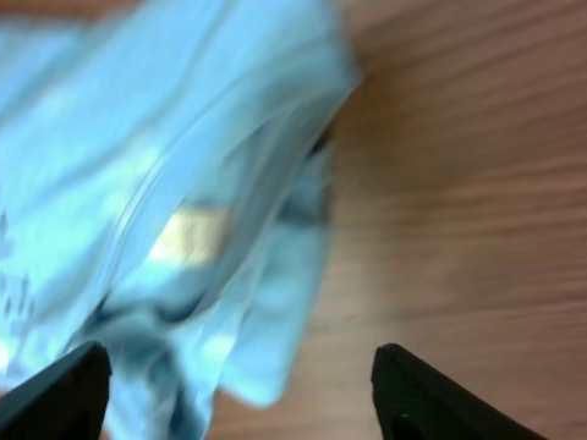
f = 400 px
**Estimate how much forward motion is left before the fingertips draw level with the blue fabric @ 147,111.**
12.7 cm

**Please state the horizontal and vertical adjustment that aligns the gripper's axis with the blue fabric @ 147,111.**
left 4.6 cm / up 3.8 cm

